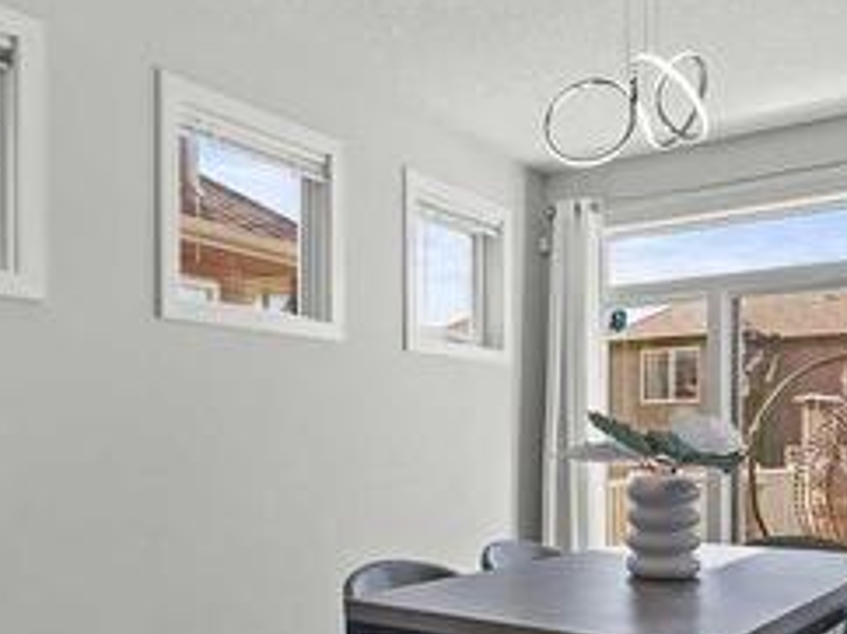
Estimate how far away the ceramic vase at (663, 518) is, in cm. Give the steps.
Opposite edges: (663, 470), (663, 581)
Physical size: about 27.6 cm
Size in pixels = 581 - 470 = 111 px
Focal length: about 900 px
Depth = focal length * physical size / size in pixels = 900 * 27.6 / 111 = 223.8 cm
